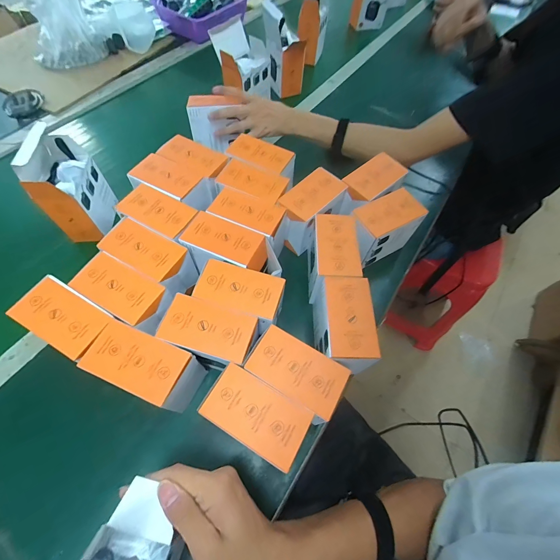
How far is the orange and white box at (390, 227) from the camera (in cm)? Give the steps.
Edge pixels: (358, 245), (428, 210)
Physical size ≈ 13.2 cm
Apparent size = sqrt((428 - 358)^2 + (245 - 210)^2) = 78 px
Focal length ≈ 280 px
Distance = focal length * physical size / apparent size = 280 * 13.2 / 78 = 47.4 cm
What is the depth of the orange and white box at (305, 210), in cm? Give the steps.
Edge pixels: (339, 179), (284, 244)
Physical size ≈ 14.9 cm
Apparent size = sqrt((339 - 284)^2 + (244 - 179)^2) = 85 px
Distance = focal length * physical size / apparent size = 280 * 14.9 / 85 = 49.1 cm
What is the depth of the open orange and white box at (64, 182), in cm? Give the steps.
Edge pixels: (24, 139), (112, 228)
Physical size ≈ 20.8 cm
Apparent size = sqrt((112 - 24)^2 + (228 - 139)^2) = 125 px
Distance = focal length * physical size / apparent size = 280 * 20.8 / 125 = 46.6 cm
